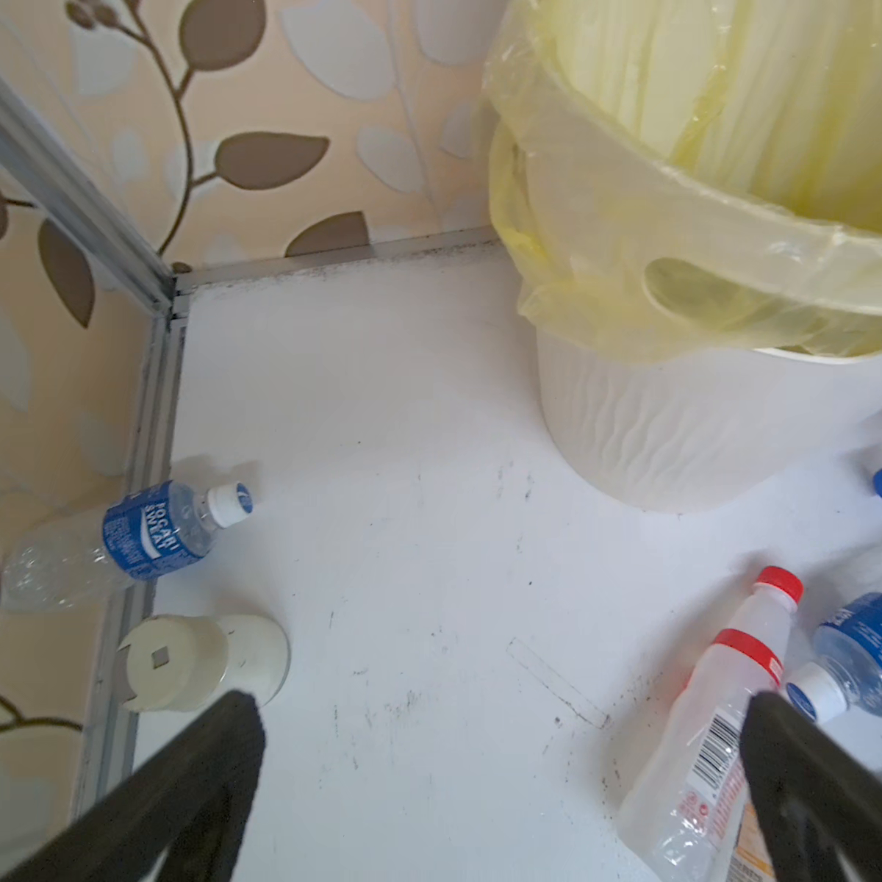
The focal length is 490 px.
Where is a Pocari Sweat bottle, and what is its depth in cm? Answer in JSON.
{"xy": [85, 556], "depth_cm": 39.0}
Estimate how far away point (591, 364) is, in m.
0.267
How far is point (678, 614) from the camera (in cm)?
38.0
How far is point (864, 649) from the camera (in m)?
0.314
